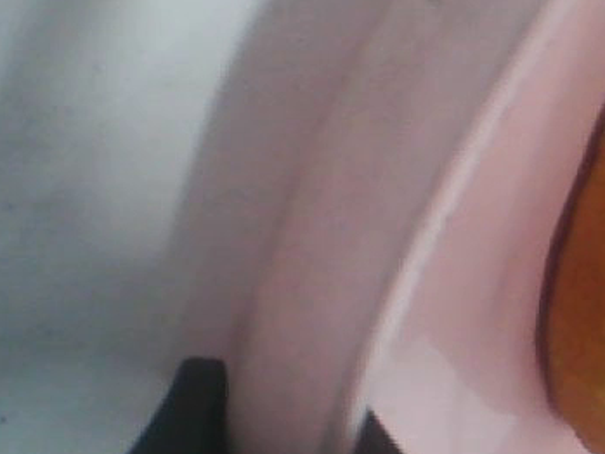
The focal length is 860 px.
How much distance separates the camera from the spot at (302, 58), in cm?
13.5 centimetres.
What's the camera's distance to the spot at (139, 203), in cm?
12.2 centimetres.
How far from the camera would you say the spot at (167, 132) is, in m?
0.122 metres.
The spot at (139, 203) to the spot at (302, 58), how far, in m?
0.035 metres.
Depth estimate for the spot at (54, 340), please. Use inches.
4.7 inches.
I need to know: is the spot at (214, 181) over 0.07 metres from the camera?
Yes.
